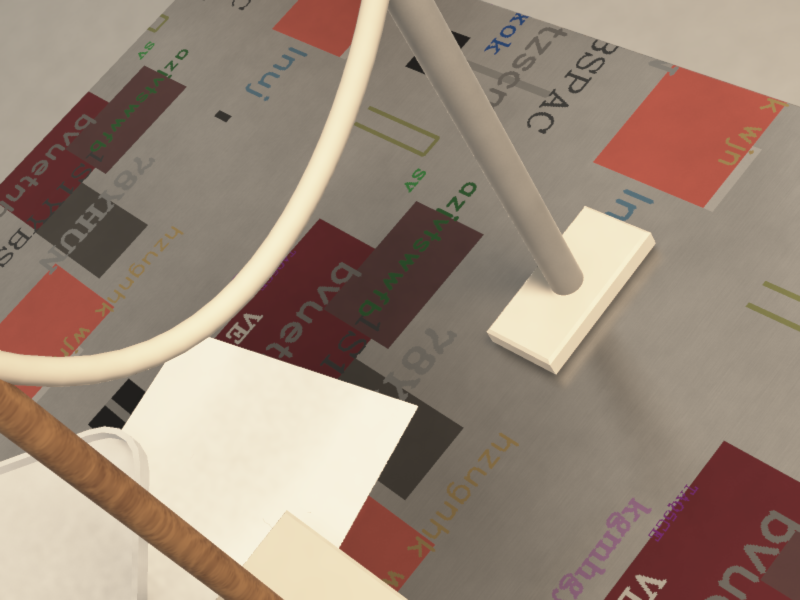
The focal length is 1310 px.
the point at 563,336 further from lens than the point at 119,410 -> no
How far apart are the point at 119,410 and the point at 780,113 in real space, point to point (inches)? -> 18.8 in
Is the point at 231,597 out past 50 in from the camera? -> no
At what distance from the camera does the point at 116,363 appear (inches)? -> 22.2 in
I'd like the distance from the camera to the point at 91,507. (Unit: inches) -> 33.8 in
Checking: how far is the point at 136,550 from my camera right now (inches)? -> 31.9 in
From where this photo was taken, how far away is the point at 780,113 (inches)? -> 31.7 in
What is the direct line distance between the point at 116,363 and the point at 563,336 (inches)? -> 11.6 in
